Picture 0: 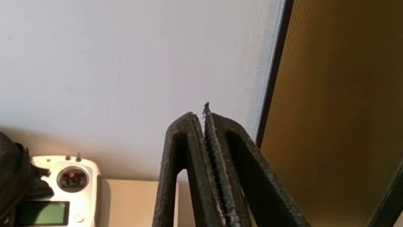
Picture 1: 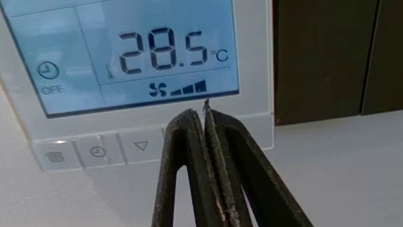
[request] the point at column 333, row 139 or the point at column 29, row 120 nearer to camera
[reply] point at column 29, row 120
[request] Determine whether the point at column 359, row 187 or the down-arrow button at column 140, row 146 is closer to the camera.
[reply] down-arrow button at column 140, row 146
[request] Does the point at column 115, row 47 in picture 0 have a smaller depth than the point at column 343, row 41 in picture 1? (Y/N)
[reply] N
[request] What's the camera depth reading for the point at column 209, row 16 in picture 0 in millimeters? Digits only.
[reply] 630
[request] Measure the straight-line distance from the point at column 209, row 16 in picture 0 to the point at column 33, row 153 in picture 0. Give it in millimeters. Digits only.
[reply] 399
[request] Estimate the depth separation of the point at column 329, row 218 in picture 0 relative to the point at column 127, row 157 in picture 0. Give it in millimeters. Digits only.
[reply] 198
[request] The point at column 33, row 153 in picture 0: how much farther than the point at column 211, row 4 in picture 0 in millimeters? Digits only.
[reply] 180
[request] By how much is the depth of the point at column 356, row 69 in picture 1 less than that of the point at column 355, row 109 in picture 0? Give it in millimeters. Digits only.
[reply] 616
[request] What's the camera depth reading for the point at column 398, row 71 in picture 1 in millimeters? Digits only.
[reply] 163
